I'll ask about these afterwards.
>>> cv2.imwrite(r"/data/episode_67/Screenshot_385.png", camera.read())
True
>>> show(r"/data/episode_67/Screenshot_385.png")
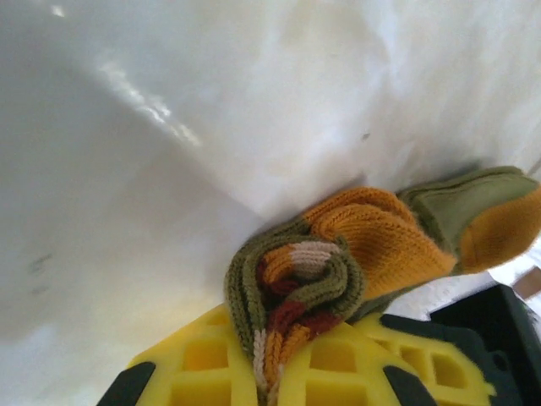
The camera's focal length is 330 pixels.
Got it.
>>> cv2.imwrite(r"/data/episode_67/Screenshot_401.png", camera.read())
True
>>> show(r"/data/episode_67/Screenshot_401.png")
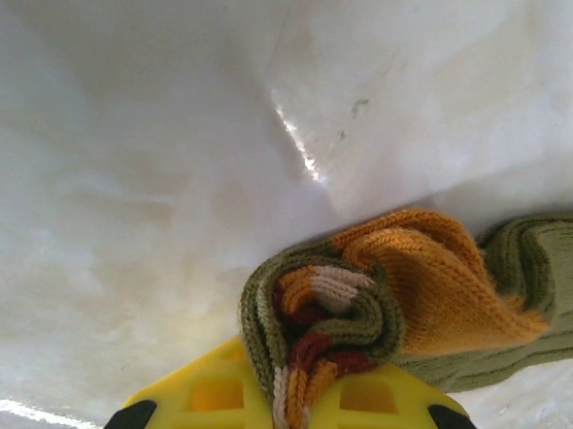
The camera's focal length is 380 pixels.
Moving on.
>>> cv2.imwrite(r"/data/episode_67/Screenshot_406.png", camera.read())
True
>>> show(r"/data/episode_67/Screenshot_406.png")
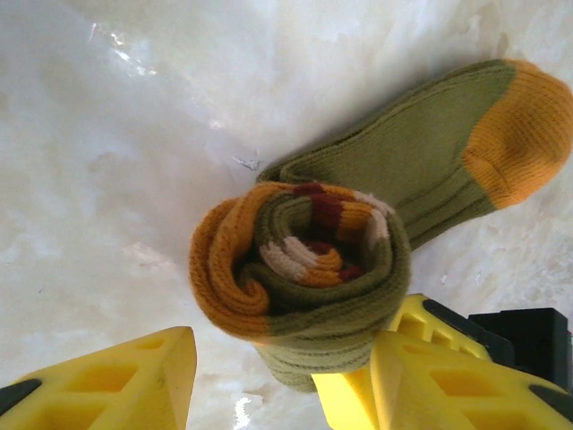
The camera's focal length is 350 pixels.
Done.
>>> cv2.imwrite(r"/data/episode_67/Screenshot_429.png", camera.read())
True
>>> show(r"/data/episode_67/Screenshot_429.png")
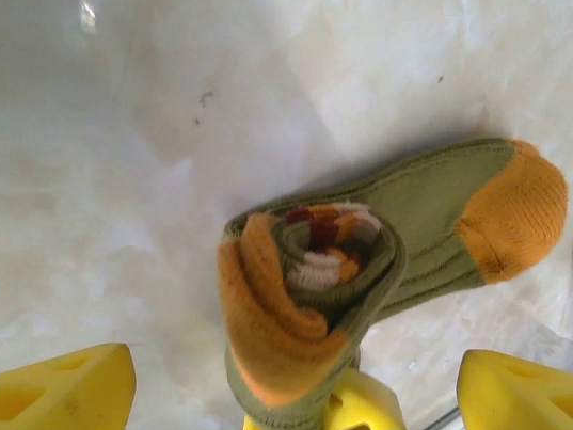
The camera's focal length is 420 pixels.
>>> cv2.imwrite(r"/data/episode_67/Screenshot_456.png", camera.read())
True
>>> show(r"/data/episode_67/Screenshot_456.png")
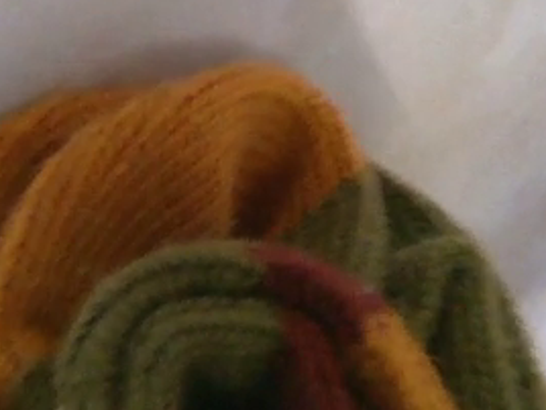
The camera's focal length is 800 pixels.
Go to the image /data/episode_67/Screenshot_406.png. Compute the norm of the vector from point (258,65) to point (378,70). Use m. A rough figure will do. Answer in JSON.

{"value_m": 0.05}

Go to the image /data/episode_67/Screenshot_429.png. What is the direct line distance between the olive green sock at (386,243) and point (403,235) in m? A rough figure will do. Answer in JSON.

{"value_m": 0.04}

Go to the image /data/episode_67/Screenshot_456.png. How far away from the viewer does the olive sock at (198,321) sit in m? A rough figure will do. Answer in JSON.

{"value_m": 0.06}

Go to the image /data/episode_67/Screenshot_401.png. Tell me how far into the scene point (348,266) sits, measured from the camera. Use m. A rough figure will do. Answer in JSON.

{"value_m": 0.09}

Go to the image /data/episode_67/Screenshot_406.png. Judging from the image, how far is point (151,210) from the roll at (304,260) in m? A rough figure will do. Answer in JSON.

{"value_m": 0.05}

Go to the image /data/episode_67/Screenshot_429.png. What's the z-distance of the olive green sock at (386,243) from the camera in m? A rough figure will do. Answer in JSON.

{"value_m": 0.12}

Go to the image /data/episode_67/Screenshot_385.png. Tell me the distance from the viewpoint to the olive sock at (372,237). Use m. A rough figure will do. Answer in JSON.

{"value_m": 0.09}

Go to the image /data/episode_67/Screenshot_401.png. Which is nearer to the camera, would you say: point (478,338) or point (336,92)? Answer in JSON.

{"value": "point (336,92)"}

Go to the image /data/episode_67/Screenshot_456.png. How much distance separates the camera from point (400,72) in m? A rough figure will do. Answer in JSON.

{"value_m": 0.10}

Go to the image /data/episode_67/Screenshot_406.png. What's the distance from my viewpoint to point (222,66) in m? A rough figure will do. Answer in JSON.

{"value_m": 0.09}

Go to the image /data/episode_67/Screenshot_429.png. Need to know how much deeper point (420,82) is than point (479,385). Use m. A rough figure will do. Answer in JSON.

{"value_m": 0.05}

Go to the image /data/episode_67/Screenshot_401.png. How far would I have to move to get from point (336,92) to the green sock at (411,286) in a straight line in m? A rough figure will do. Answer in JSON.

{"value_m": 0.05}

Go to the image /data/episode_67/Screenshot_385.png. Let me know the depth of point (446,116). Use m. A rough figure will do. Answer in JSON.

{"value_m": 0.11}

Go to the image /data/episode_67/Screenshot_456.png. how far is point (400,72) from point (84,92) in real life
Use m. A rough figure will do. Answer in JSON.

{"value_m": 0.04}

